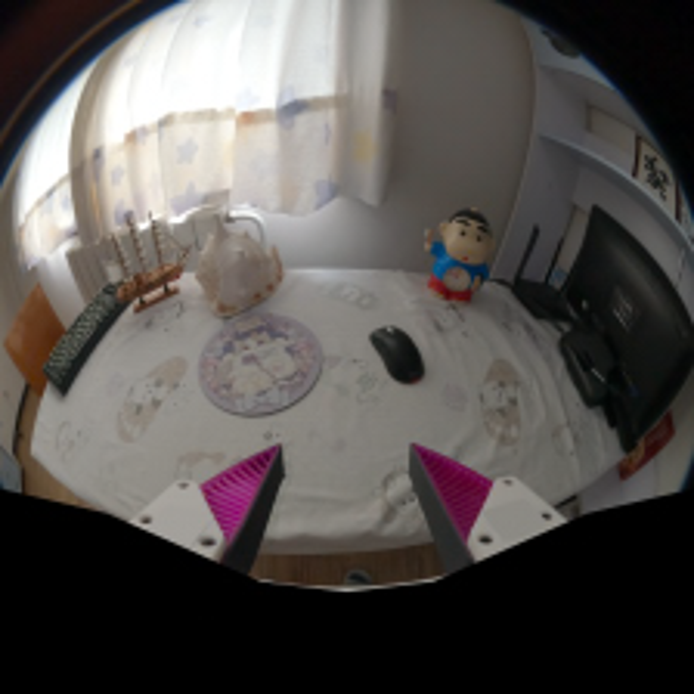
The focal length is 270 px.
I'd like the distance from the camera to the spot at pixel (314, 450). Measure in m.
Approximately 0.359 m.

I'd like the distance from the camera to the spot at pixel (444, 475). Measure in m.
Approximately 0.112 m.

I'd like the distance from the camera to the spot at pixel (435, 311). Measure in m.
Approximately 0.587 m.

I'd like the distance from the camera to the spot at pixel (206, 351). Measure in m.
Approximately 0.450 m.

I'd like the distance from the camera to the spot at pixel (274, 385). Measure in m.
Approximately 0.421 m.

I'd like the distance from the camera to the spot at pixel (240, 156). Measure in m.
Approximately 0.541 m.

